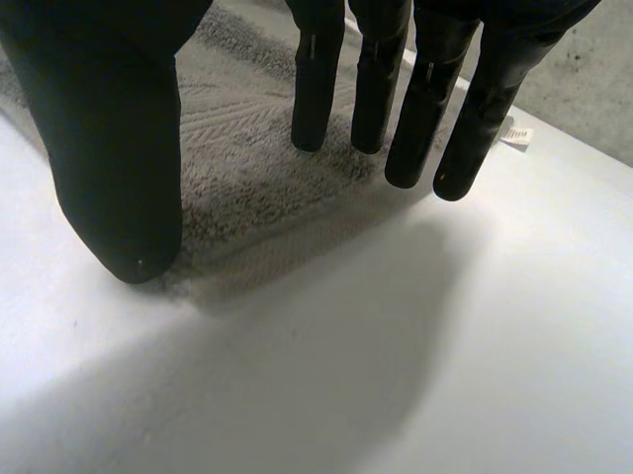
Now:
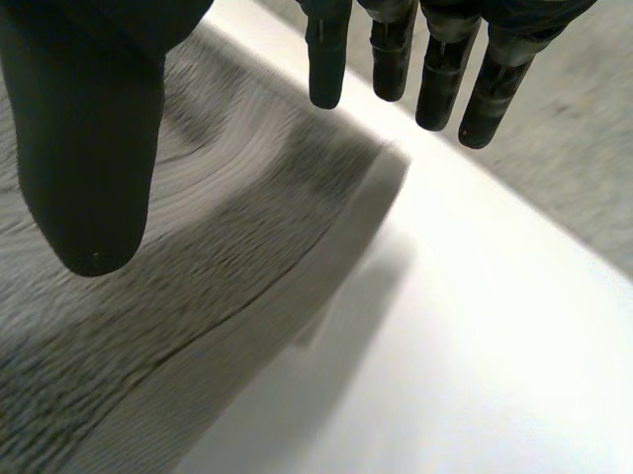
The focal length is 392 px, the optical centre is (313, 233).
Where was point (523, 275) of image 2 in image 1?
out of view
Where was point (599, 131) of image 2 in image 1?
out of view
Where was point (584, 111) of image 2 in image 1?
out of view
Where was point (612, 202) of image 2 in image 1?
out of view
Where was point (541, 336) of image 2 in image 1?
out of view
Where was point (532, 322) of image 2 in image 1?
out of view
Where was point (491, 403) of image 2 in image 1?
out of view
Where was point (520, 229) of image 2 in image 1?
out of view
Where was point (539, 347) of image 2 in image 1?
out of view
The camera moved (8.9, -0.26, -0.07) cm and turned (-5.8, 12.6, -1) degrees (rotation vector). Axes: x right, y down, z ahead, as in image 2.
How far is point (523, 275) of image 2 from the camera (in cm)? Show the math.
Same point in image 1: out of view, so can't triangulate
Estimated depth ≈ 41.8 cm
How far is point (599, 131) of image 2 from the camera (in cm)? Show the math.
Same point in image 1: out of view, so can't triangulate
Estimated depth ≈ 44.3 cm
